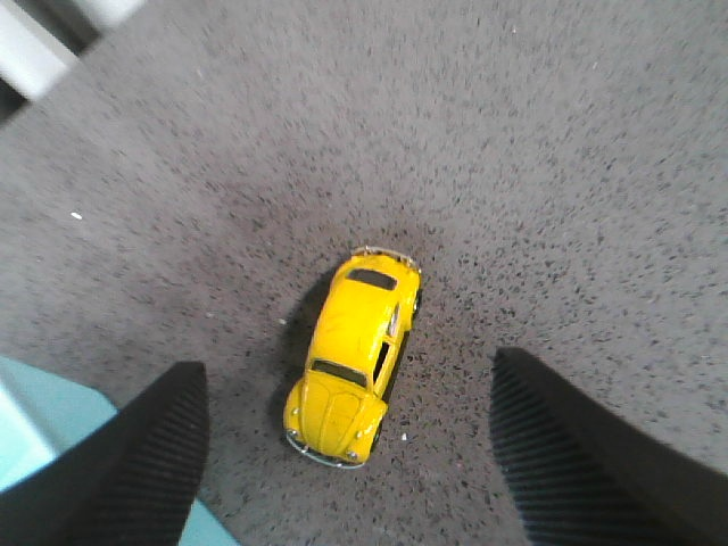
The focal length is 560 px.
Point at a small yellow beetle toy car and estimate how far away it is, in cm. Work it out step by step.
Location: (353, 357)
Edges: (310, 341), (393, 369)
Size in pixels = sqrt((393 - 310)^2 + (369 - 341)^2) = 88 px
Actual size: about 4.5 cm
Depth = focal length * actual size / size in pixels = 560 * 4.5 / 88 = 28.6 cm
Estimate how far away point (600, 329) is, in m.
0.30
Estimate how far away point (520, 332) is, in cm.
31.0
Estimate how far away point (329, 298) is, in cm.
29.4
